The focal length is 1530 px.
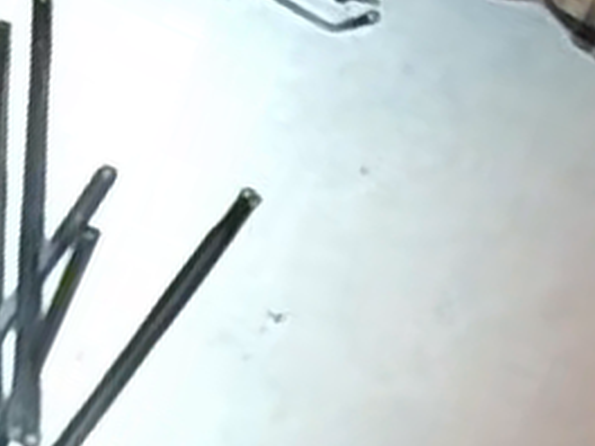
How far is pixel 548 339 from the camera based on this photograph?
0.305 m

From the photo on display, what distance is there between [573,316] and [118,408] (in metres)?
0.092

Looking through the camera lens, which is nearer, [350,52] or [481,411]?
[481,411]

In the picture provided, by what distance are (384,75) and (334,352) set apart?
62mm

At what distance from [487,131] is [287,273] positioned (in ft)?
0.170

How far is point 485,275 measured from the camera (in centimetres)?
31.0

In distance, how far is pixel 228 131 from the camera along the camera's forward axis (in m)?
0.324

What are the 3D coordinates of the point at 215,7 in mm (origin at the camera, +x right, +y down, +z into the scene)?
(-18, -47, 335)

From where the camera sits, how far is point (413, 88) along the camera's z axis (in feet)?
1.071

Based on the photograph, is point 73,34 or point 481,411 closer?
point 481,411

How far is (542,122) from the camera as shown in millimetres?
320

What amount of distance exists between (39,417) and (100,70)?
76 millimetres

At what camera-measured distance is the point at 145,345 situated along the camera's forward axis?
30.9 cm

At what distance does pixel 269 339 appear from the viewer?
0.308 metres

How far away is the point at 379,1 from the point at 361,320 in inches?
2.87

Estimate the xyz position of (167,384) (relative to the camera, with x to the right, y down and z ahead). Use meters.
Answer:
(-0.026, 0.032, 0.306)

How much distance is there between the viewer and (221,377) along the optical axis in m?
0.306

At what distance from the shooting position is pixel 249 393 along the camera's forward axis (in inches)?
11.99

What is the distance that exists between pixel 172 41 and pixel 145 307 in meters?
0.061

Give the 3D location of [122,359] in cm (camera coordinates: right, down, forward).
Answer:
(-3.5, 2.7, 30.7)
